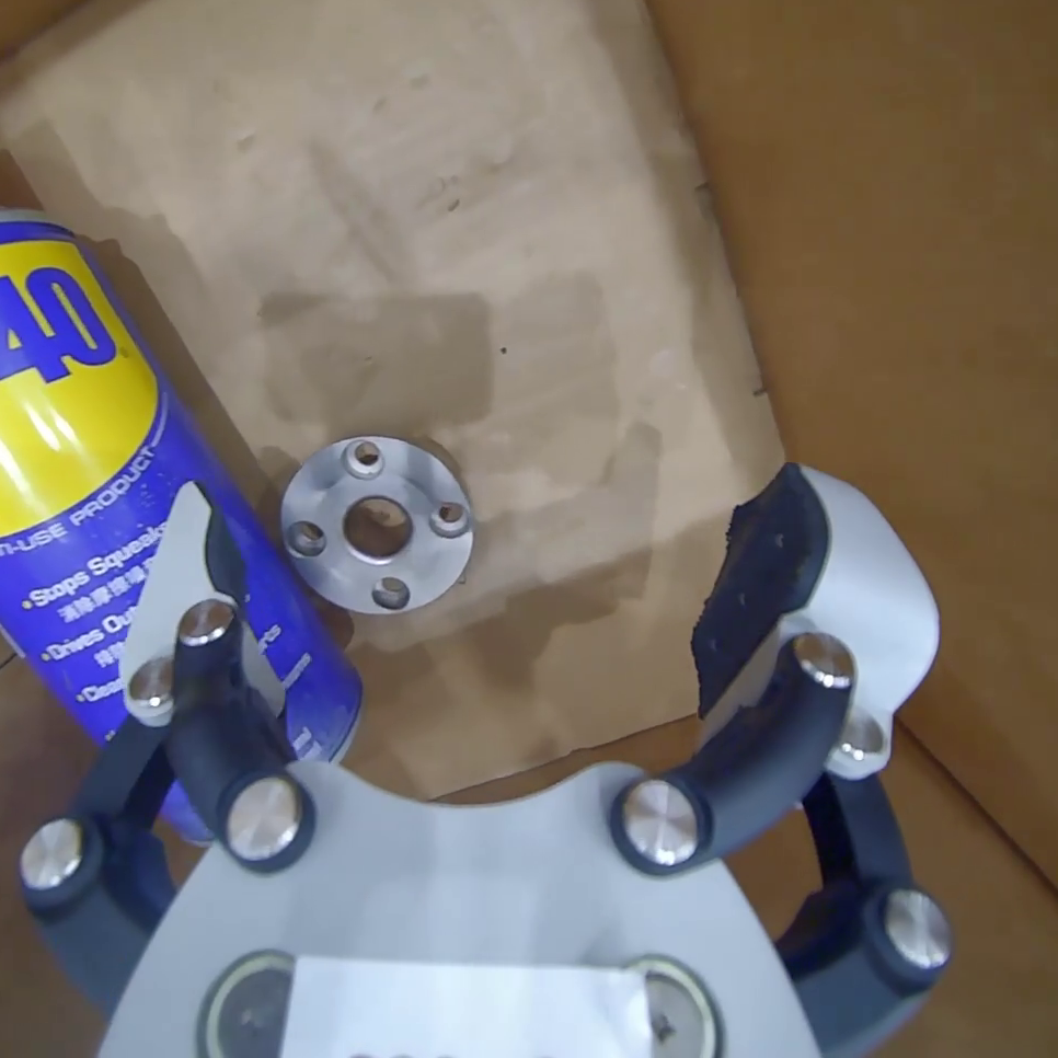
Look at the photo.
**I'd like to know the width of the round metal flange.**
The round metal flange is roughly 5.5 centimeters across.

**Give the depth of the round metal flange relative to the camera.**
In camera coordinates, the round metal flange has a depth of 15.3 centimeters.

